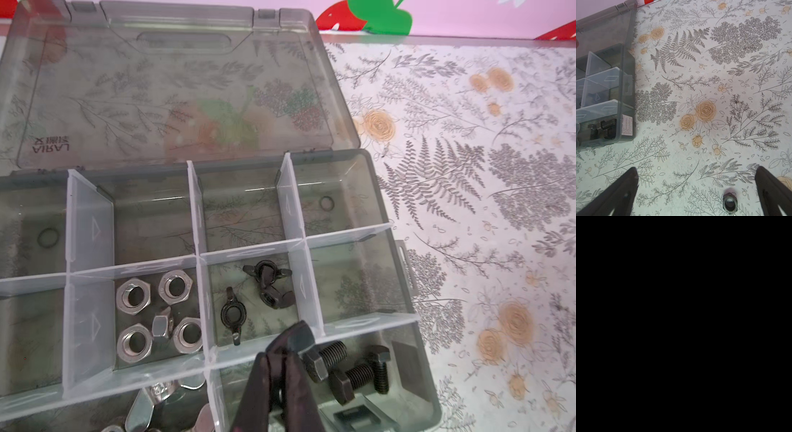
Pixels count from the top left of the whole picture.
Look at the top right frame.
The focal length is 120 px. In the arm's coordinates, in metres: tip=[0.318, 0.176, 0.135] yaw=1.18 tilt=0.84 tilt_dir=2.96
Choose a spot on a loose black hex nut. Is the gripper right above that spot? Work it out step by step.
Loose black hex nut: at (724, 202)
Spot straight below the gripper: (712, 162)
Error right in the picture ≈ 0.016 m
Error up in the picture ≈ -0.050 m
Picture right, in the arm's axes = (cos(yaw), sin(yaw)) = (cos(1.18), sin(1.18)) = (0.381, 0.925)
Picture up, in the arm's axes = (-sin(yaw), cos(yaw)) = (-0.925, 0.381)
Move = error right · picture right + error up · picture up = 0.016 · (0.381, 0.925) + (-0.050) · (-0.925, 0.381) = (0.052, -0.004) m
Goal = tip + move = (0.318, 0.176) + (0.052, -0.004) = (0.370, 0.172) m
Length of the move = √(0.052² + (-0.004)²) = 0.052 m
Lined up (within 0.02 m)? 0.052 ≥ 0.02, so no
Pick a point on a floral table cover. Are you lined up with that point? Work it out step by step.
Floral table cover: at (769, 84)
Spot straight below the gripper: (712, 162)
Error right in the picture ≈ 0.110 m
Error up in the picture ≈ 0.123 m
Picture right, in the arm's axes = (cos(yaw), sin(yaw)) = (cos(1.18), sin(1.18)) = (0.381, 0.925)
Picture up, in the arm's axes = (-sin(yaw), cos(yaw)) = (-0.925, 0.381)
Move = error right · picture right + error up · picture up = 0.110 · (0.381, 0.925) + 0.123 · (-0.925, 0.381) = (-0.072, 0.149) m
Goal = tip + move = (0.318, 0.176) + (-0.072, 0.149) = (0.246, 0.325) m
Length of the move = √((-0.072)² + 0.149²) = 0.165 m
Lined up (within 0.02 m)? 0.165 ≥ 0.02, so no
